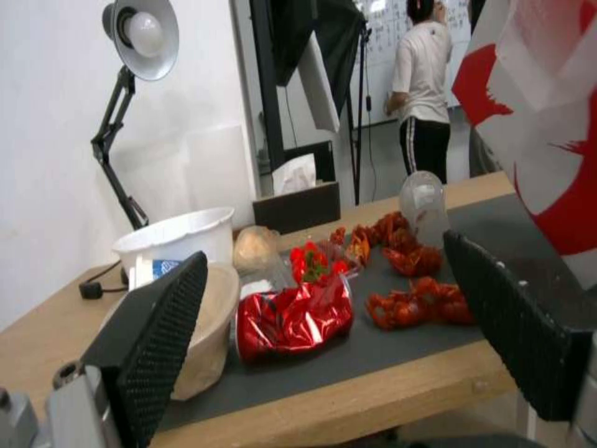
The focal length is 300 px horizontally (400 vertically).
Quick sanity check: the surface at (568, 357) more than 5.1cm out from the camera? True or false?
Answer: true
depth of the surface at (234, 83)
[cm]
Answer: 81.5
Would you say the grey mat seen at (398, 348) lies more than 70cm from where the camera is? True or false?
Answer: false
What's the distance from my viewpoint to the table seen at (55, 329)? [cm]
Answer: 52.8
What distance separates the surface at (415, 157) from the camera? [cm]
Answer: 220.8
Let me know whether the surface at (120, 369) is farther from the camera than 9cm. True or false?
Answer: false
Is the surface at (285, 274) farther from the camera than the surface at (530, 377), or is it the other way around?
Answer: surface at (285, 274)
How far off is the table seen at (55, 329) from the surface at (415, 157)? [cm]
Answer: 217.2
